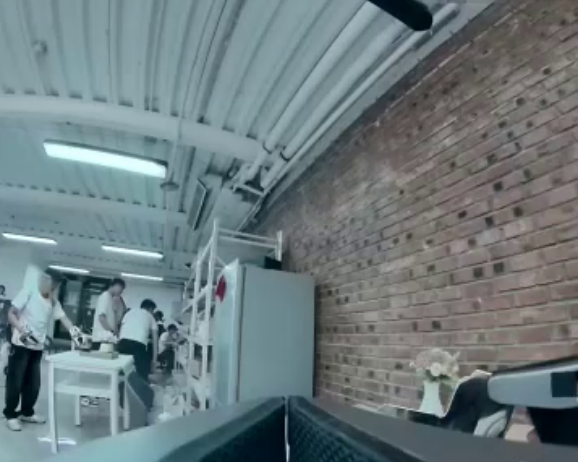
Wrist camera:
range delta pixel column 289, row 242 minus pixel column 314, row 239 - 0.42 m
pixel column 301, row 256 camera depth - 2.06 m
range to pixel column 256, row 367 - 1.23 m
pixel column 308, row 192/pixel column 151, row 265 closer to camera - pixel column 308, row 192
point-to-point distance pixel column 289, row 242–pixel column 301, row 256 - 0.33 m
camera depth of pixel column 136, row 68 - 1.65 m
